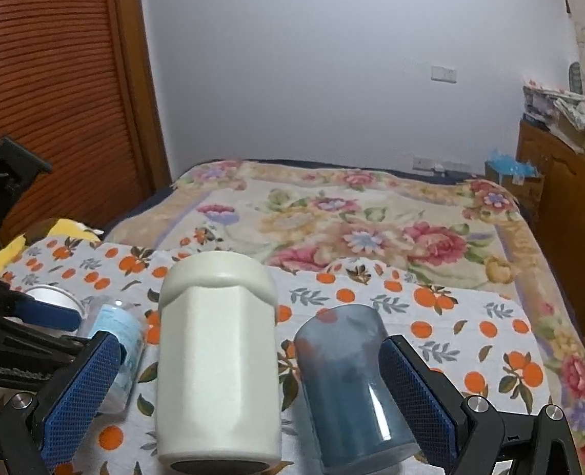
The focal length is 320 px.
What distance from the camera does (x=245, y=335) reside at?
17.2 centimetres

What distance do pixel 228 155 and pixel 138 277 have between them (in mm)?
1994

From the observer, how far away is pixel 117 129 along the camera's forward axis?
3.374 feet

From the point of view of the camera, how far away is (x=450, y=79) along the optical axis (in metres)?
1.589

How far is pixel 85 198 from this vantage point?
0.911 meters

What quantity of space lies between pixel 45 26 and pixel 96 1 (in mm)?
276

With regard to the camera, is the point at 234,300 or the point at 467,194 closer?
the point at 234,300

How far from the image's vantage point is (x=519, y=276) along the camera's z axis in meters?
0.690

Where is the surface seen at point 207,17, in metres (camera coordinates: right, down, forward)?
(-0.500, -1.445, 1.642)

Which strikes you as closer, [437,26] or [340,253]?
[340,253]

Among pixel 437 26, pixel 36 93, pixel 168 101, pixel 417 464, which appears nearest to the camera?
pixel 417 464

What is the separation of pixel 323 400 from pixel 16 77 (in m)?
1.033

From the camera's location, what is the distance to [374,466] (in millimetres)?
141

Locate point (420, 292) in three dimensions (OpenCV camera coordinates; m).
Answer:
(0.133, 0.055, 0.303)

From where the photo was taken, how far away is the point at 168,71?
6.219 ft

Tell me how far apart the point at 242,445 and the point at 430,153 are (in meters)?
2.091

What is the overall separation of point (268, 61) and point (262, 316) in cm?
195.8

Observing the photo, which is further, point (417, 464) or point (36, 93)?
point (36, 93)

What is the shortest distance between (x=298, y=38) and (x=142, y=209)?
1420 millimetres

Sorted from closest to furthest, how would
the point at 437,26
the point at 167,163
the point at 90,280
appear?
the point at 90,280 < the point at 437,26 < the point at 167,163

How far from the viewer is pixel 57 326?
185mm

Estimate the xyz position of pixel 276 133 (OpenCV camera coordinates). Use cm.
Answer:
(-9.5, -69.6, 203.6)

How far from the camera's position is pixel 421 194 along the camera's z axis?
1.107 meters
